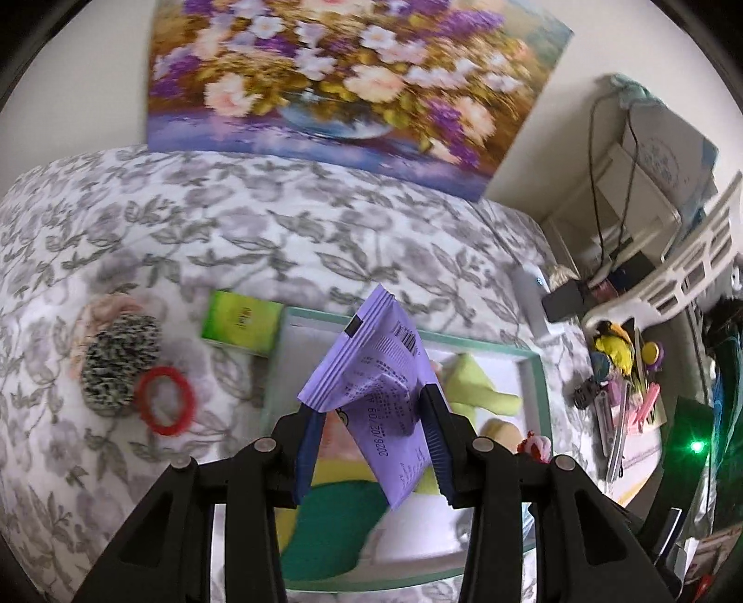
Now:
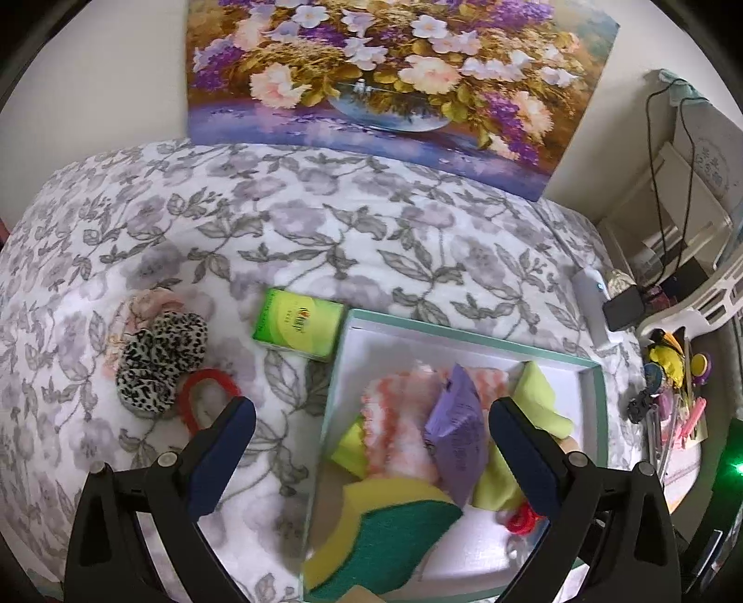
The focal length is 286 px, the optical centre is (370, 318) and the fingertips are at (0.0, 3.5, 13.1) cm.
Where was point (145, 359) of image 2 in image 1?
[105, 359]
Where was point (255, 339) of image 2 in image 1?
[204, 338]
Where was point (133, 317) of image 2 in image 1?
[93, 320]
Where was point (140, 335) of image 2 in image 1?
[100, 336]
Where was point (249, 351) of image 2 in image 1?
[198, 349]
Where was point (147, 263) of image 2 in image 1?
[106, 269]
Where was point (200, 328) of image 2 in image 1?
[154, 329]
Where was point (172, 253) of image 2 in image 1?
[129, 258]
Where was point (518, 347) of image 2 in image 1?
[452, 340]
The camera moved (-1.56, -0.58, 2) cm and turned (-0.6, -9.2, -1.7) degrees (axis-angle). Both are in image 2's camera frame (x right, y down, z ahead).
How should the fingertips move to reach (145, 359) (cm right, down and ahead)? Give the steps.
Match in image 1: (105, 359)
Lens distortion: too large to triangulate
Depth by eye: about 16.3 cm
Right of the camera: about -16.8 cm
Down from the camera: about 3.0 cm
From the fingertips = (right, down, depth) - fingertips = (-16.8, 3.0, 16.3) - (0.0, 3.5, 13.1) = (-16.8, -0.5, 3.2) cm
Between the fingers? no
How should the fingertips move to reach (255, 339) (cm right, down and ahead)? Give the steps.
Match in image 1: (204, 338)
Lens distortion: too large to triangulate
Depth by eye: about 20.7 cm
Right of the camera: about -8.8 cm
Down from the camera: about 1.6 cm
From the fingertips = (right, down, depth) - fingertips = (-8.8, 1.6, 20.7) - (0.0, 3.5, 13.1) = (-8.8, -1.9, 7.6) cm
Between the fingers? no
